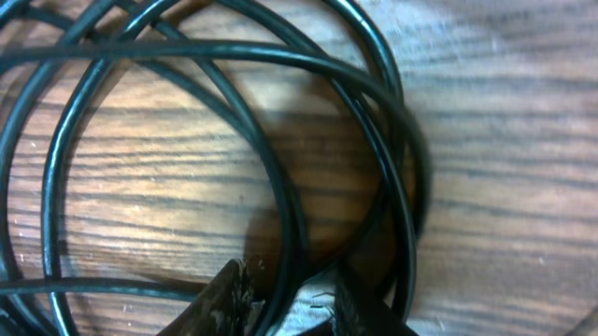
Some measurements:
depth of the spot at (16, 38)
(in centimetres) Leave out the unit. 10.6
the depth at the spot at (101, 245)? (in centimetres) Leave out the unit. 11.3
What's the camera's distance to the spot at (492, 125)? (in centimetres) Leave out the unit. 8.2
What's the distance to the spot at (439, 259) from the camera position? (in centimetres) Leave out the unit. 9.1
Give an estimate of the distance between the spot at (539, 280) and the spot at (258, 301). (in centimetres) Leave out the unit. 8.6
